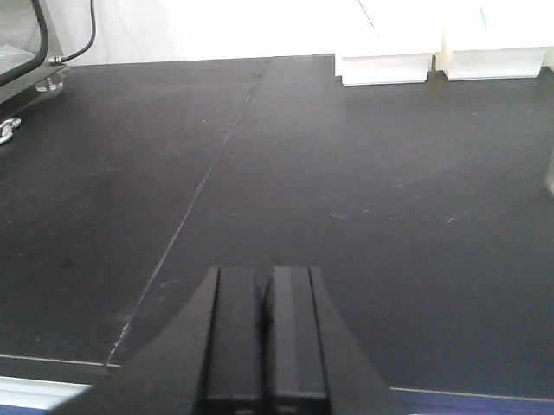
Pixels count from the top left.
Query: From where this photo was taken, how far away is the surface at (x=200, y=320), in inches? Format: JSON
Result: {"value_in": 3.5}
Query: what depth is the surface at (x=517, y=267) at
(in inches) Format: JSON
Result: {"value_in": 12.3}
Query: How far from the camera would you say the surface at (x=90, y=296) is, in inches? Format: JSON
Result: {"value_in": 13.2}
Query: Camera-to-surface at (x=119, y=341) range, in inches? Format: JSON
Result: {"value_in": 11.5}
Query: At what distance from the camera does the surface at (x=519, y=15) appear, in inches? Format: JSON
Result: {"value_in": 32.2}
